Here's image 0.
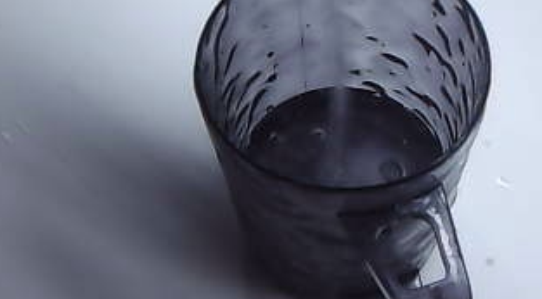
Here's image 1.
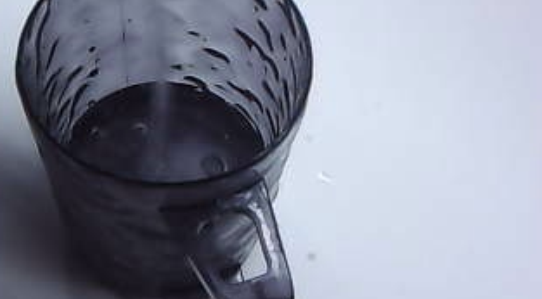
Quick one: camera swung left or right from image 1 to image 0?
left
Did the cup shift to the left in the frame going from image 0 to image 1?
yes
